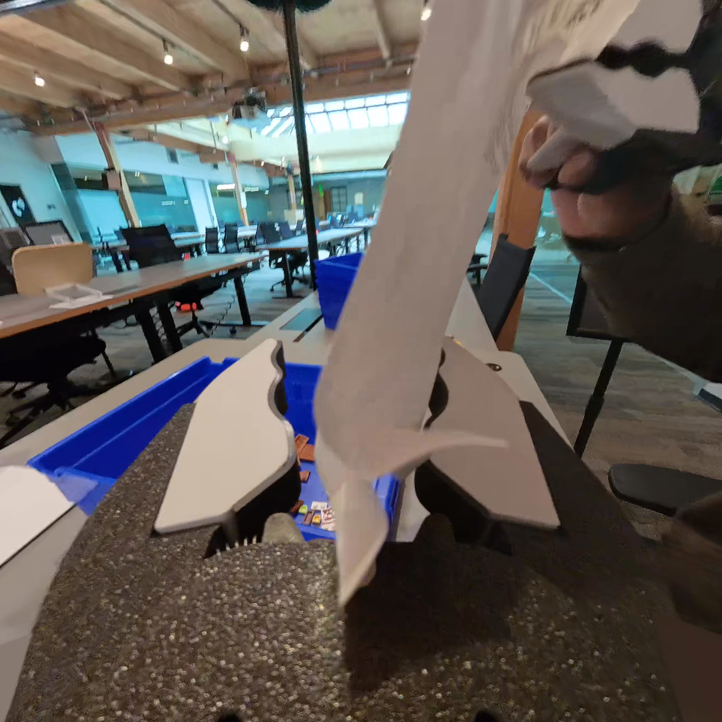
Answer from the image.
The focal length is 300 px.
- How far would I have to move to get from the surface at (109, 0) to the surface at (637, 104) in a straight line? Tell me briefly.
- Close to 588.7 centimetres.
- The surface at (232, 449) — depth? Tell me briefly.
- Close to 7.5 centimetres.
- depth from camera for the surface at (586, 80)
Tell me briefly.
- 13.2 centimetres.
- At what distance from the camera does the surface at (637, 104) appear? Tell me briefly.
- Approximately 13.9 centimetres.
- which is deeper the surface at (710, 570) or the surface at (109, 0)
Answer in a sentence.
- The more distant is the surface at (109, 0).
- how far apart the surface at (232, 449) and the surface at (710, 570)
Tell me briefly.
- Around 43.3 centimetres.
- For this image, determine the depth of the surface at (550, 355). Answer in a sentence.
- The camera is 247.4 centimetres from the surface at (550, 355).
